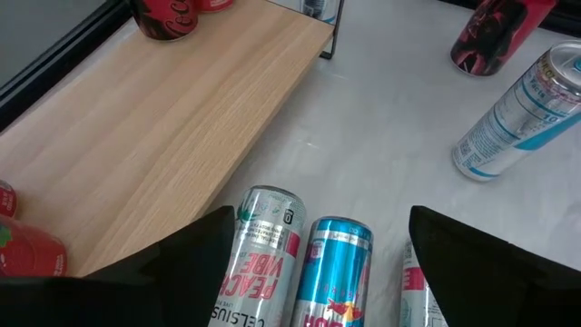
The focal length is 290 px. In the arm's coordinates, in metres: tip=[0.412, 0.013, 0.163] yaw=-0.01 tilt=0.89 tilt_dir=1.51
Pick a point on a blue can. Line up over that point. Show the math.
Blue can: at (331, 273)
Spot straight below the gripper: (297, 281)
Gap right in the picture ≈ 0.023 m
Gap up in the picture ≈ 0.002 m
Picture right, in the arm's axes = (cos(yaw), sin(yaw)) = (cos(-0.01), sin(-0.01)) = (1.000, -0.010)
Picture up, in the arm's axes = (-sin(yaw), cos(yaw)) = (0.010, 1.000)
Move = gap right * picture right + gap up * picture up = 0.023 * (1.000, -0.010) + 0.002 * (0.010, 1.000) = (0.023, 0.002) m
Goal = tip + move = (0.412, 0.013) + (0.023, 0.002) = (0.435, 0.015) m
Distance to move = sqrt(0.023^2 + 0.002^2) = 0.023 m
Already lined up (within 0.02 m)? 0.023 >= 0.02, so no
